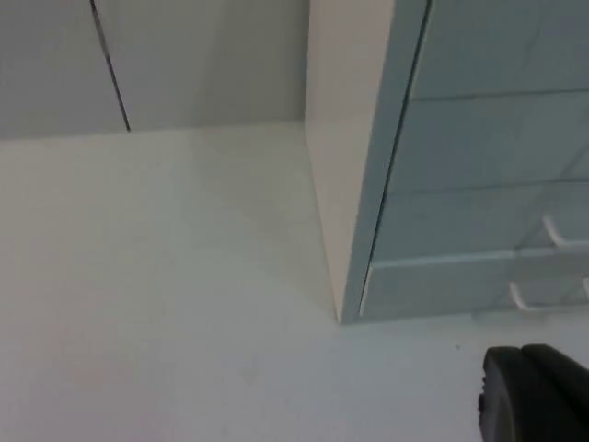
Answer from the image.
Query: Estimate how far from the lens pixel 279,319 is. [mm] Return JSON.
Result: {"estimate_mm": 507}
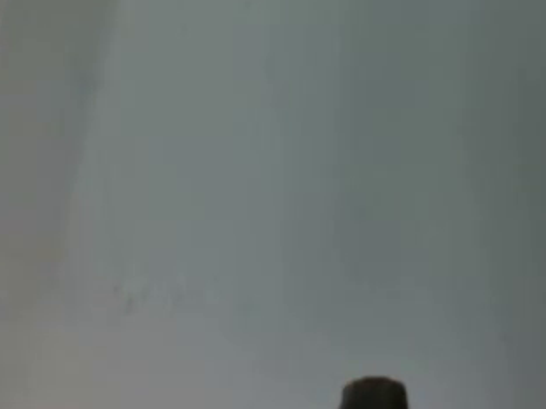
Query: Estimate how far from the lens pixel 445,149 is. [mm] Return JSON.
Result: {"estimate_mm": 348}
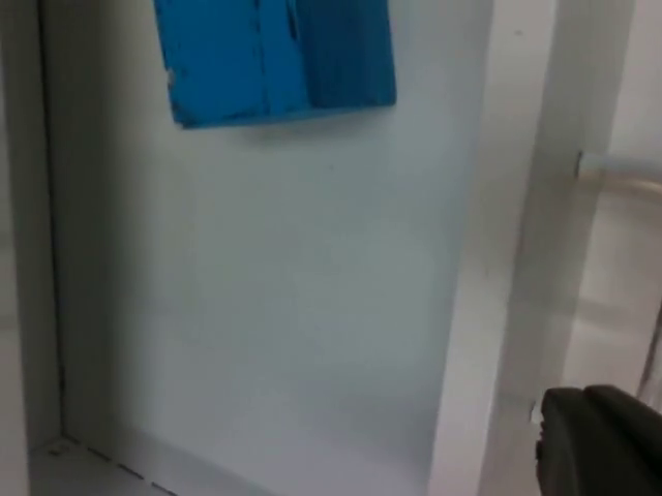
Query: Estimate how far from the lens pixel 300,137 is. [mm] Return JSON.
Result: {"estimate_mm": 235}
